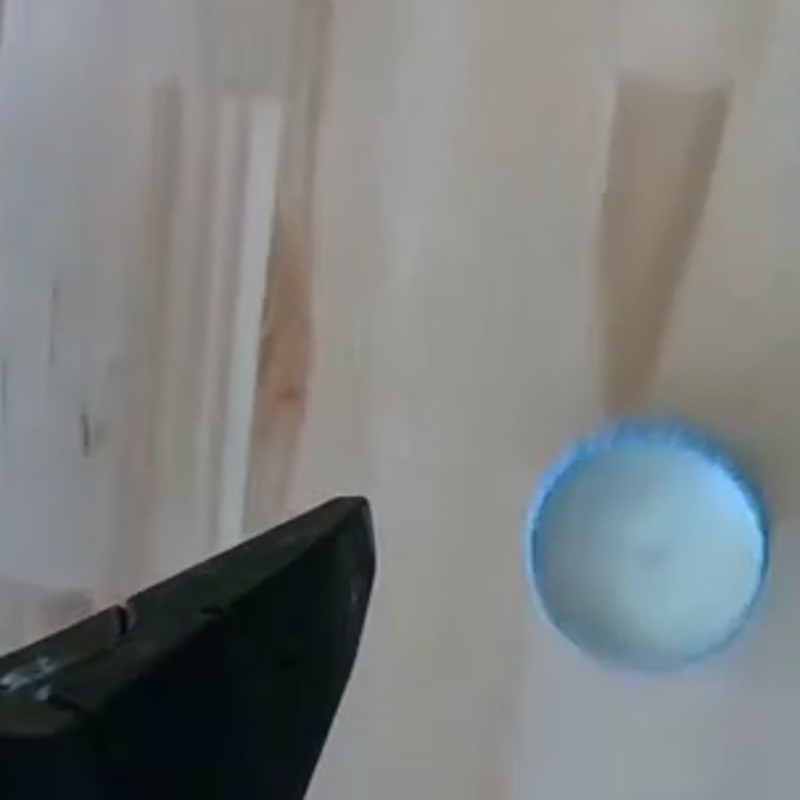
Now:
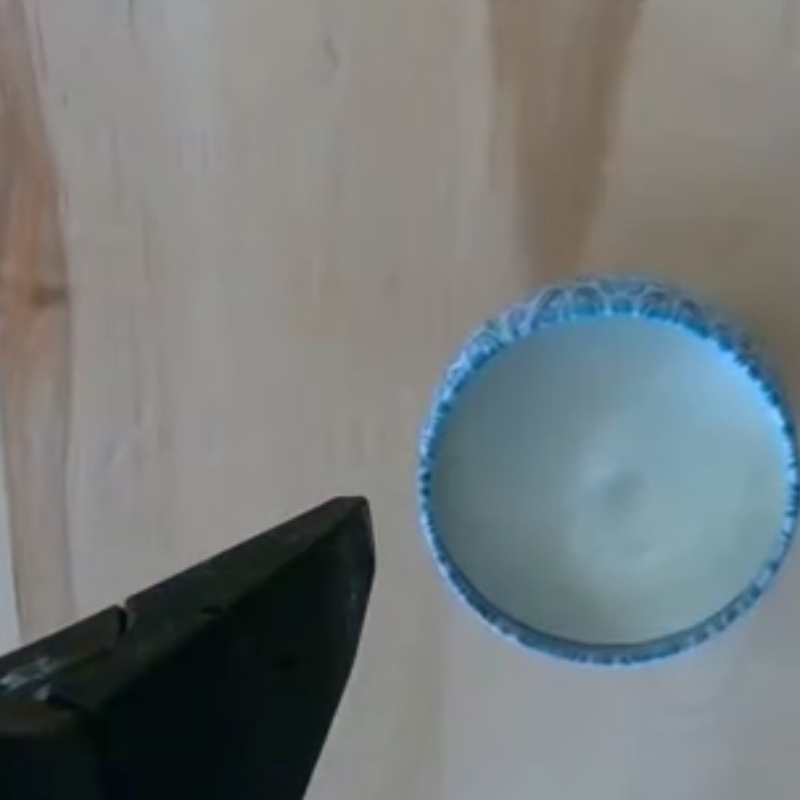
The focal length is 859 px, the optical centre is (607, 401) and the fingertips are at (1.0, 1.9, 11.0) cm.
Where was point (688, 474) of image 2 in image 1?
[696, 549]
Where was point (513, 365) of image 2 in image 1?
[595, 470]
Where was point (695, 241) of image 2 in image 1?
[715, 399]
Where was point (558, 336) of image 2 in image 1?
[624, 453]
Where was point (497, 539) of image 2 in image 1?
[574, 582]
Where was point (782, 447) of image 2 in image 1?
[756, 537]
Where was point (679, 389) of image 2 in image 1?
[693, 495]
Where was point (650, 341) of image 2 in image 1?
[678, 463]
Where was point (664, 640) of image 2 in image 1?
[673, 659]
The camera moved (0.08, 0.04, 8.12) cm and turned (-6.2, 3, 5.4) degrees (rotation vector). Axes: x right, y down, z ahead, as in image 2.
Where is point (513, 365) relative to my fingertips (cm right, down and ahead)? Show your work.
Match in image 1: (595, 470)
Lens distortion: small
With the camera's turn undone = (595, 470) rotated by (6.2, -3, -5.4) degrees = (552, 380)
Parallax in x = 552 − 513 = 39 px
Pixels from centre = 552 − 607 = -55 px
Depth = (focal length × move right − pixels from centre × move ahead) / parallax = (859 × 0.08 − (-55) × 8.12) / 39 = (68.72 − (-446.6)) / 39 = 515.32 / 39 = 13.2 cm
Right of the camera = (x − centre x) × depth / focal length = (513 − 607) × 13.2 / 859 = -1.4 cm
Down from the camera = (y − centre y) × depth / focal length = (365 − 401) × 13.2 / 859 = -0.6 cm
Offset = (right, down, depth) − fingertips = (-1.4, -0.6, 13.2) − (1.0, 1.9, 11.0) = (-2.4, -2.5, 2.2) cm
Would the fingertips close on that exact spot? no
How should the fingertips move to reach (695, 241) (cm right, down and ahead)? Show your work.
Match in image 1: (715, 399)
Lens distortion: small
With the camera's turn undone = (715, 399) rotated by (6.2, -3, -5.4) degrees = (665, 298)
Parallax in y = 298 − 241 = 57 px
Pixels from centre = 298 − 401 = -103 px
Depth = (focal length × move down − pixels from centre × move ahead) / parallax = (859 × 0.04 − (-103) × 8.12) / 57 = (34.36 − (-836.36)) / 57 = 870.72 / 57 = 15.3 cm
Right of the camera = (x − centre x) × depth / focal length = (695 − 607) × 15.3 / 859 = 1.6 cm
Down from the camera = (y − centre y) × depth / focal length = (241 − 401) × 15.3 / 859 = -2.8 cm
Offset = (right, down, depth) − fingertips = (1.6, -2.8, 15.3) − (1.0, 1.9, 11.0) = (0.6, -4.7, 4.3) cm
Would the fingertips close on that exact spot? no
